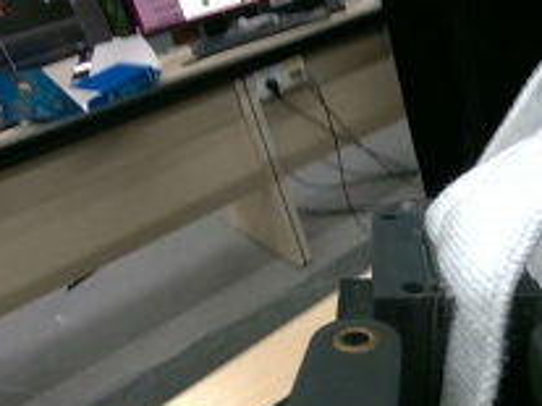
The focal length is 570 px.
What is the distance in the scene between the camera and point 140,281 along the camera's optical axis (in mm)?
2329

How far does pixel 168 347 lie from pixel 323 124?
86.0cm

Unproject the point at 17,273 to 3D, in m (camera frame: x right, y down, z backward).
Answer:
(-0.620, 0.178, -1.572)

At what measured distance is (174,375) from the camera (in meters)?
1.724

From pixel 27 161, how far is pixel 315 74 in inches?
33.44

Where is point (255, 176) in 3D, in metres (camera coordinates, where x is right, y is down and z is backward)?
(-0.039, -0.081, -1.808)

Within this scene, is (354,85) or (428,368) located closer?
(428,368)

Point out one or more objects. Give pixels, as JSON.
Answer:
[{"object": "white fabric", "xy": [472, 326]}]

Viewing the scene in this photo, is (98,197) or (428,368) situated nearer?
(428,368)

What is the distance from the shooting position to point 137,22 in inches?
85.16

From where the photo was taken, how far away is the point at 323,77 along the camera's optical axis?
6.072ft

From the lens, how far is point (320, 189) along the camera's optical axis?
8.518 ft

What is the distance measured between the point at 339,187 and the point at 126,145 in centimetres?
115.0

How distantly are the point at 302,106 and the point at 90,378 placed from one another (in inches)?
41.47

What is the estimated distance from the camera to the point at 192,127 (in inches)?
66.24

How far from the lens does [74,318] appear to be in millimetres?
2225

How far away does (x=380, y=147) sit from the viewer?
85.84 inches

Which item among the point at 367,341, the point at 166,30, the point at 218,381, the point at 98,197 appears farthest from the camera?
the point at 166,30
